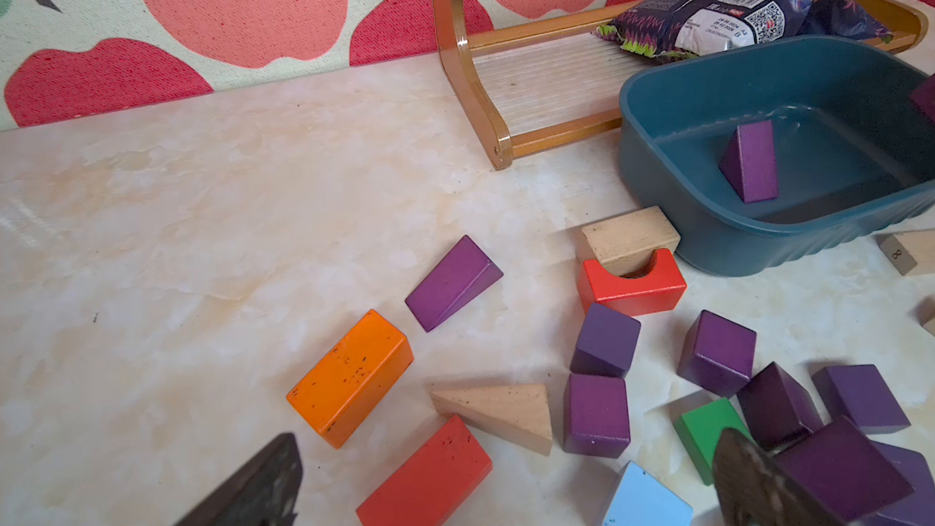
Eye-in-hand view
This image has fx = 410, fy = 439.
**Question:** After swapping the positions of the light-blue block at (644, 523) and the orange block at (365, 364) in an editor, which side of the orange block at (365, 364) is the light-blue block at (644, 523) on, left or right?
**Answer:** left

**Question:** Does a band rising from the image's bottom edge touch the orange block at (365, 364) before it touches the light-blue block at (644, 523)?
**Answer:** no

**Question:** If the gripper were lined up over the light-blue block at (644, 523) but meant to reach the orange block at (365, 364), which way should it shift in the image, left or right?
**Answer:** left

